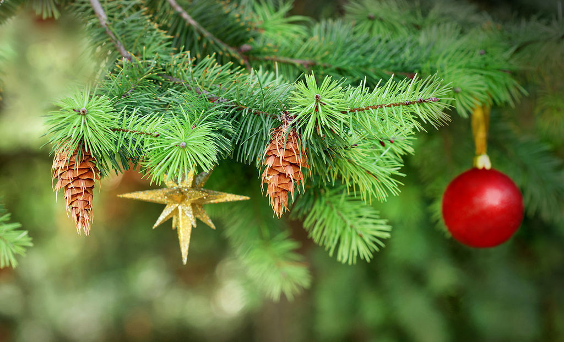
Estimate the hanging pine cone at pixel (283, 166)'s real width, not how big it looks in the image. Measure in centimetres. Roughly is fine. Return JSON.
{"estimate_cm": 3}
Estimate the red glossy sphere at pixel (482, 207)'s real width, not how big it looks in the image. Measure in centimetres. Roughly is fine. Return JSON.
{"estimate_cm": 7}
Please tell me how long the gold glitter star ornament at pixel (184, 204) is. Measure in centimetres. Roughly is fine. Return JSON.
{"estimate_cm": 9}
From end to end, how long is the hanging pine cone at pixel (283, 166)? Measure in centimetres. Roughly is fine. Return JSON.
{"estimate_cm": 5}
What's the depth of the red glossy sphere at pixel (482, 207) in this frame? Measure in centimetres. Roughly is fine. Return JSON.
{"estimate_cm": 40}
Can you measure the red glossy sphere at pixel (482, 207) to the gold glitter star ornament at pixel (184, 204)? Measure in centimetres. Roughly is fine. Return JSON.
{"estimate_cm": 25}
